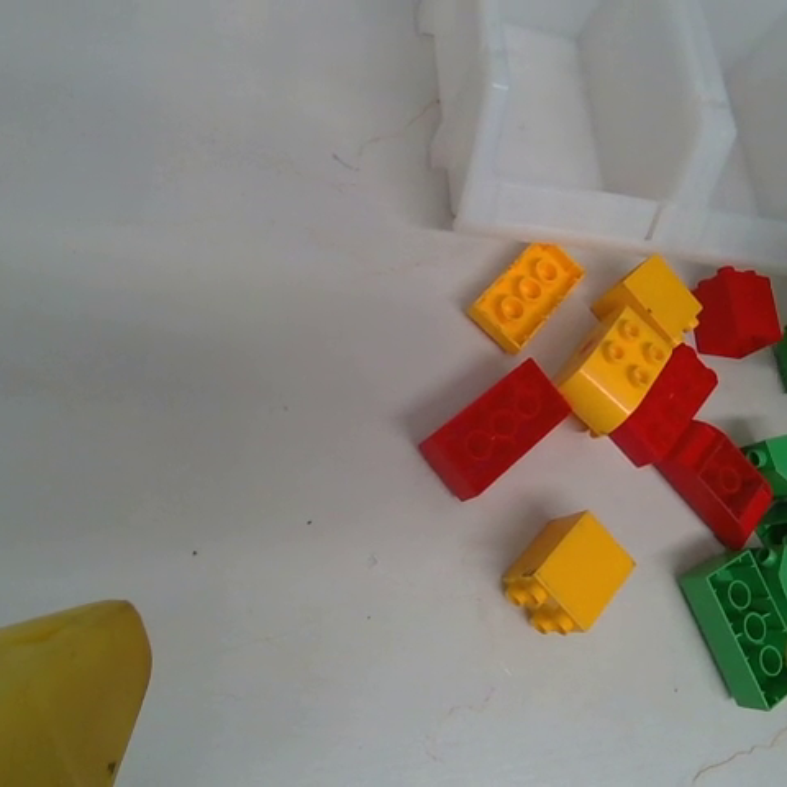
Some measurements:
Sliding the camera sideways to get the yellow lego at <574, 566> out of the shot quickest, which way should it move, right or left?
Left.
If the photo were mistakenly rotated 180 degrees and then flipped left-to-right, which side of centre would the red lego at <512, 417> be on, right or left?
Right.
Suppose a hand presses on the camera-view right side of the yellow lego at <574, 566> and shoves it sideways; will the yellow lego at <574, 566> go toward the gripper or away from the gripper?
Toward the gripper.
